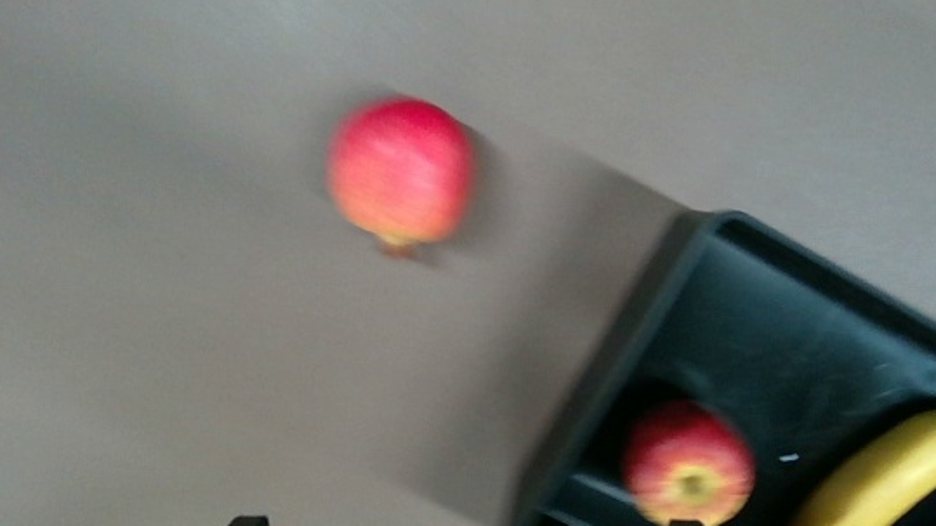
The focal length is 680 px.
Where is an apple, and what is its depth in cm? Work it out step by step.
Location: (688, 464)
Opposite edges: (624, 461), (754, 466)
Span in pixels = √((754 - 624)² + (466 - 461)²) = 130 px
Actual span ≈ 7.3 cm
Distance from the camera = focal length × actual span / span in pixels = 680 × 7.3 / 130 = 38.2 cm
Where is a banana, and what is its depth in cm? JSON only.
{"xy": [869, 511], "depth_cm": 40.6}
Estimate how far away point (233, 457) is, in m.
0.460
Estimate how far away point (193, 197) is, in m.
0.416
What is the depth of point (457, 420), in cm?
44.6
